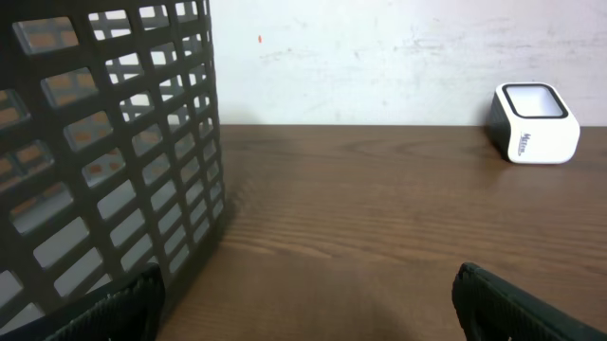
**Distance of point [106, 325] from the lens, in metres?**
Point [106, 325] appears at a camera distance of 0.073m.

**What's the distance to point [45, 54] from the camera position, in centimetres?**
Point [45, 54] has a depth from the camera of 13.4cm.

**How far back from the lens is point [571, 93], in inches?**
The distance between the lens and point [571, 93] is 20.3in.

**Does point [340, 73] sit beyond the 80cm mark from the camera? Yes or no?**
No.

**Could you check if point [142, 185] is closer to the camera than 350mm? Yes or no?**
Yes.

